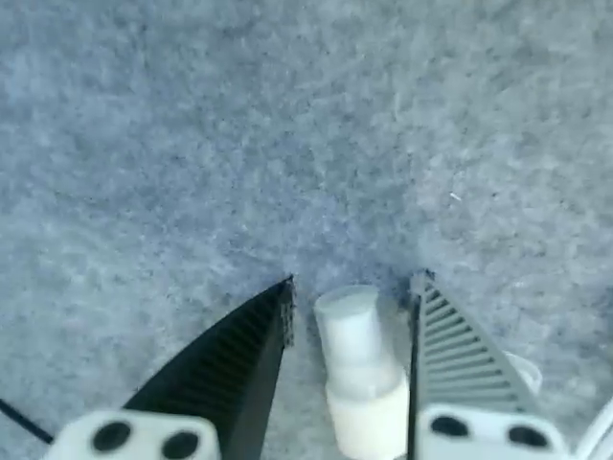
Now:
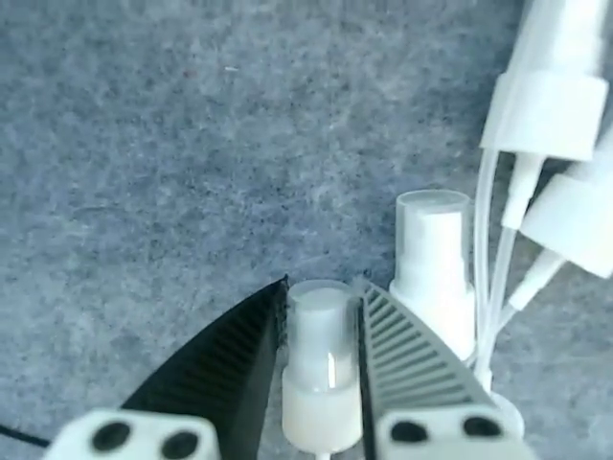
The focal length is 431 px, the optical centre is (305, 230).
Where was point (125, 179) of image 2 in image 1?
[298, 243]
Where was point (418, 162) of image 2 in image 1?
[565, 336]
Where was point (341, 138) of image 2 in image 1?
[515, 291]
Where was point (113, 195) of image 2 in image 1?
[278, 251]
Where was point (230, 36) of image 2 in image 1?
[470, 169]
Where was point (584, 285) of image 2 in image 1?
out of view
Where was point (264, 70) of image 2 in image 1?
[483, 209]
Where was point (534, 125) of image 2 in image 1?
out of view
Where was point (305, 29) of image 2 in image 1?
[537, 193]
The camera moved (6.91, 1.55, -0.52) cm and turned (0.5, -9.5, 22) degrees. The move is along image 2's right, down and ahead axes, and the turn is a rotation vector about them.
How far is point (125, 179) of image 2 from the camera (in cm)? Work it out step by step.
Same point in image 1: (298, 243)
Lens distortion: small
Without the rotation = (298, 243) rotated by (-0.5, 9.5, -22) degrees = (374, 235)
Parallax in x = 374 − 125 = 249 px
Pixels from centre = 374 − 305 = 69 px
Depth = (focal length × move right − pixels from centre × move ahead) / parallax = (431 × 6.91 − 69 × (-0.52)) / 249 = (2978.21 − (-35.88)) / 249 = 3014.09 / 249 = 12.1 cm
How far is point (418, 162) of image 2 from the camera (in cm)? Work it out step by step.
Same point in image 1: (565, 336)
Lens distortion: small
Without the rotation = (565, 336) rotated by (-0.5, 9.5, -22) degrees = (699, 220)
Parallax in x = 699 − 418 = 281 px
Pixels from centre = 699 − 305 = 394 px
Depth = (focal length × move right − pixels from centre × move ahead) / parallax = (431 × 6.91 − 394 × (-0.52)) / 281 = (2978.21 − (-204.88)) / 281 = 3183.09 / 281 = 11.3 cm
